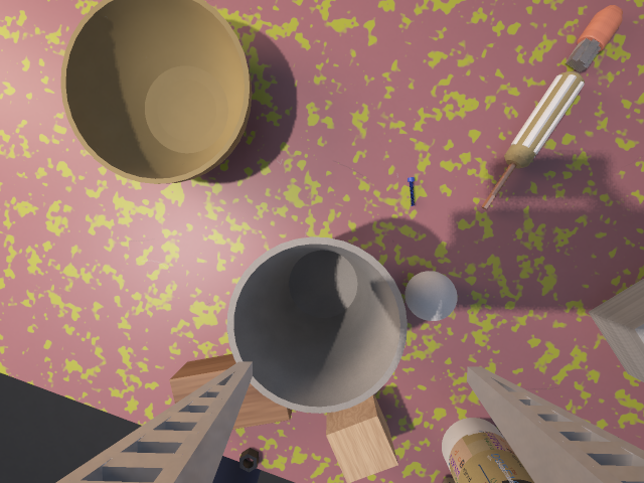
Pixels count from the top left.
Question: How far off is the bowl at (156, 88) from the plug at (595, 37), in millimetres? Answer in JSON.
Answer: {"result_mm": 290}

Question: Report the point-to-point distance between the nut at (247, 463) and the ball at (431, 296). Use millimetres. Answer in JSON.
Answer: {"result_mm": 190}

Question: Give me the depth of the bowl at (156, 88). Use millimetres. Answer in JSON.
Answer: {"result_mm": 219}

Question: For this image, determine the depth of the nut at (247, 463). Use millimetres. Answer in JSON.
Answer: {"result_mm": 240}

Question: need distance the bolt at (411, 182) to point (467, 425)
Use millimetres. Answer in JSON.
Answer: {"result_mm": 179}

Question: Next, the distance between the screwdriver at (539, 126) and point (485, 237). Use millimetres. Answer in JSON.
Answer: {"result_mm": 78}

